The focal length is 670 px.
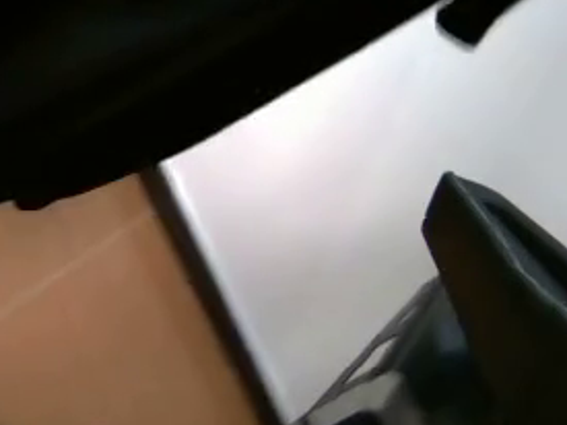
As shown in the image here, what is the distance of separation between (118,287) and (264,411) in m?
0.541

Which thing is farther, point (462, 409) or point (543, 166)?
point (543, 166)

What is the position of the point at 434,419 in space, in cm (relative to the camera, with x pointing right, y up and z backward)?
(11.1, -15.9, -54.7)

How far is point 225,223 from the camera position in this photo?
1586mm

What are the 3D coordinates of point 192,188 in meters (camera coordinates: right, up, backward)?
(-0.220, 0.058, -1.587)

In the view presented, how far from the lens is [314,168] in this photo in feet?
4.722

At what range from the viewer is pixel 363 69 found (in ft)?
4.323

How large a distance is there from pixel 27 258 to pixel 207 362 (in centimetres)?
57.0

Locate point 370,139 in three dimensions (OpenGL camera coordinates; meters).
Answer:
(0.157, 0.142, -1.367)

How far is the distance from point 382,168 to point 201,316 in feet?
2.026

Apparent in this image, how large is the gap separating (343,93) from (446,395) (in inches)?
34.09

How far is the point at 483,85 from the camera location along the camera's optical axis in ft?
4.103

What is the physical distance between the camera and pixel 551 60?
1198 mm

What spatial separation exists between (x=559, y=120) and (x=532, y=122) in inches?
1.54

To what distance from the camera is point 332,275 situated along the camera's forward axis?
1.519 m

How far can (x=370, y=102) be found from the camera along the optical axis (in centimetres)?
134.0

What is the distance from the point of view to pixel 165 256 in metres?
1.649

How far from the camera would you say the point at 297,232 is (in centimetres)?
151.5

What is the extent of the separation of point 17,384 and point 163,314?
45.6cm

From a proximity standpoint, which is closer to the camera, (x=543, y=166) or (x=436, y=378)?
(x=436, y=378)
